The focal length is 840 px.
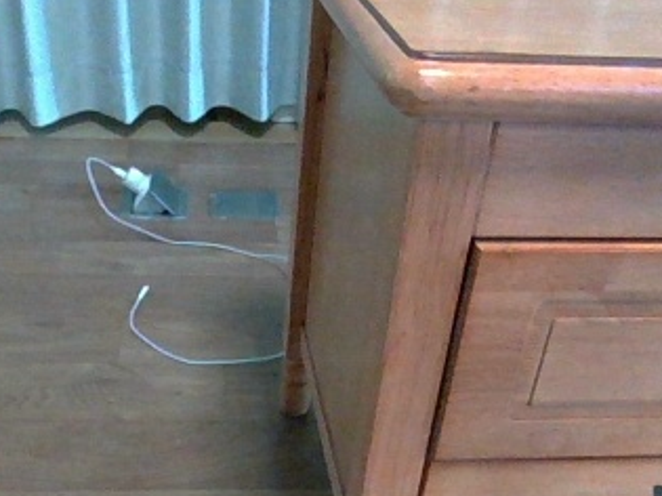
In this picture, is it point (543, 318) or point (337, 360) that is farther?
point (337, 360)

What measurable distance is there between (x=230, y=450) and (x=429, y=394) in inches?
18.32

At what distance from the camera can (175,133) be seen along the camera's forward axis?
69.83 inches

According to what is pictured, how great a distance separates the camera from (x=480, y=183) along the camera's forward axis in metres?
0.425

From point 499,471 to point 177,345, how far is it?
24.35 inches

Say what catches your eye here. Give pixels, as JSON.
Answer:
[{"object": "white cable", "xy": [143, 293]}]

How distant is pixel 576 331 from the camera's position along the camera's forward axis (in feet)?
1.577

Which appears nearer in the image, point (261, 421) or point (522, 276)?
point (522, 276)

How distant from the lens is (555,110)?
40.1cm

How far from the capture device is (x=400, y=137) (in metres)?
0.442

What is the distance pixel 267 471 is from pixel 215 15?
1041 millimetres

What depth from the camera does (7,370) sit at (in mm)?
986

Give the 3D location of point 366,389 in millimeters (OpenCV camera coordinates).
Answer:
(22, 89, 522)

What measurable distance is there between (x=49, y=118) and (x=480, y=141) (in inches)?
56.19

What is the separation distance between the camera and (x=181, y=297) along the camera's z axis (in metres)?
1.173

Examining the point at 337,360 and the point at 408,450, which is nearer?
the point at 408,450

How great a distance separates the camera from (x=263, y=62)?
1699 mm

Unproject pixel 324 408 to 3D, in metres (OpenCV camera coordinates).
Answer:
(-0.006, 0.141, 0.731)
